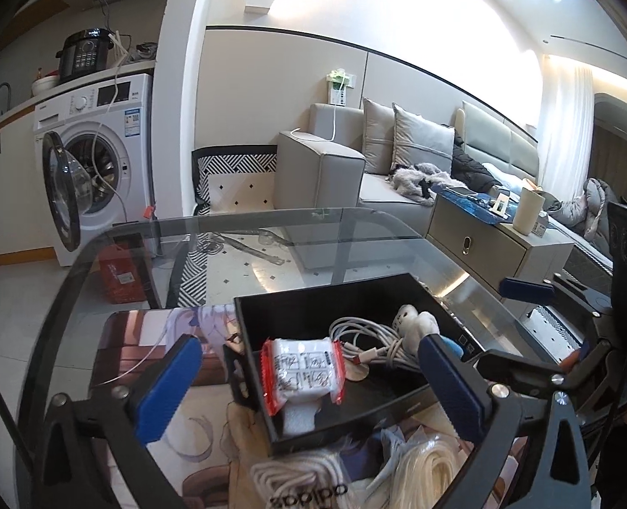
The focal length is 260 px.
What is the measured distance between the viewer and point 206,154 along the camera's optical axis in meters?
1.367

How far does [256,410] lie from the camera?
0.146m

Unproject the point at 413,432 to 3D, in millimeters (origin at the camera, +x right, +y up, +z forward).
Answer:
(89, -157, 175)

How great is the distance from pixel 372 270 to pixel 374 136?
3.929ft

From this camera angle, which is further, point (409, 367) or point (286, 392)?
point (409, 367)

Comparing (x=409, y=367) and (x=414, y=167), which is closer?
(x=409, y=367)

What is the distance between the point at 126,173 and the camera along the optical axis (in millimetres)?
812

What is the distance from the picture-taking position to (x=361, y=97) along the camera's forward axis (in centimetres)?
147.9

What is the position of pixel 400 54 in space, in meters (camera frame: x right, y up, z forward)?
(0.631, 1.455, 1.372)

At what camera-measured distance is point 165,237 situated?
41.4 centimetres

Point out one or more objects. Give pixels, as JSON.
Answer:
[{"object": "glass tabletop", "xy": [271, 238]}]

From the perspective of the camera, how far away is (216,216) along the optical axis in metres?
0.498

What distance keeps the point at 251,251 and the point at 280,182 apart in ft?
3.636

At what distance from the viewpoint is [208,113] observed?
4.174 feet

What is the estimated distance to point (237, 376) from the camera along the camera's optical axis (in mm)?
152

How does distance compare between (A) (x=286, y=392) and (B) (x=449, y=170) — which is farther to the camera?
(B) (x=449, y=170)

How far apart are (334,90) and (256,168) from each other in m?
0.709

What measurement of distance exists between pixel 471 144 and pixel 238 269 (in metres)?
2.182
